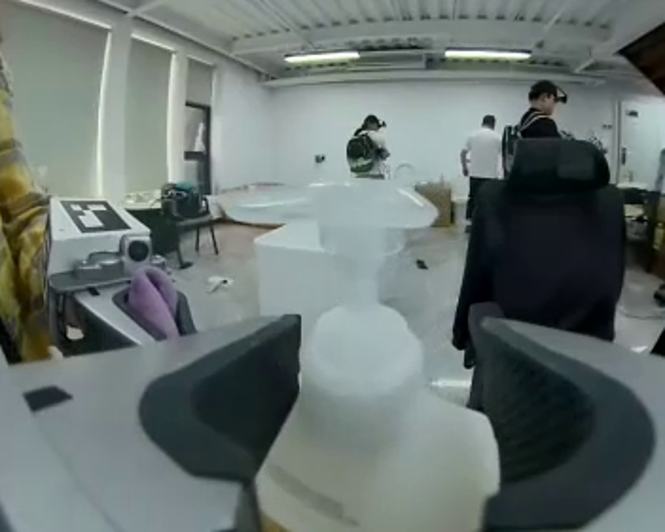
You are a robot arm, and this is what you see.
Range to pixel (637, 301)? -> 162 cm.
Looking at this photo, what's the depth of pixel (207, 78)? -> Somewhere near 409 cm.
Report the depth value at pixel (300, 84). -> Approximately 465 cm.
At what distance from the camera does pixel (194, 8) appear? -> About 256 cm.
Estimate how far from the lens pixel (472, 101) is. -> 382 cm, roughly.
